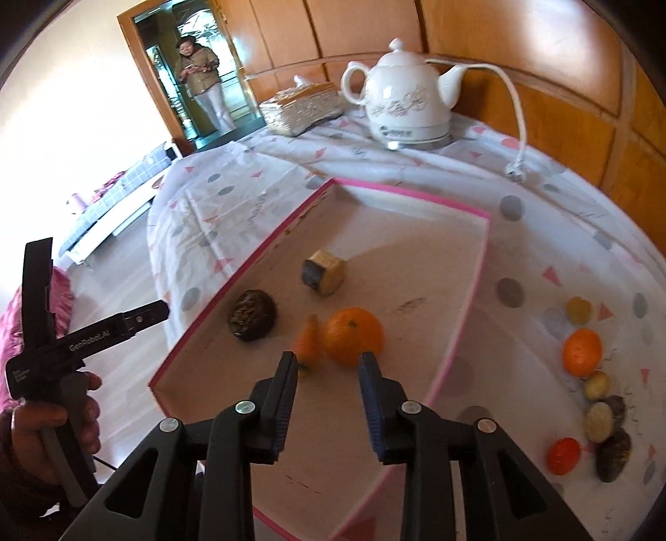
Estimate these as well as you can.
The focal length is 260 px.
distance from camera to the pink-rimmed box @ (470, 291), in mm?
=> I'd estimate 162 mm.
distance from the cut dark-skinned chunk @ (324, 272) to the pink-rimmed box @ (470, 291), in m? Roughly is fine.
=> Around 0.11 m.
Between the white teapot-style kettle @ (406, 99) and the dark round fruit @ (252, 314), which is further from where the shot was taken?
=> Probably the white teapot-style kettle.
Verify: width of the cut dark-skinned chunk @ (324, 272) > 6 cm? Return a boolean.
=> False
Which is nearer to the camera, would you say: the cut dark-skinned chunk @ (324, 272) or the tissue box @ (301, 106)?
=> It looks like the cut dark-skinned chunk is nearer.
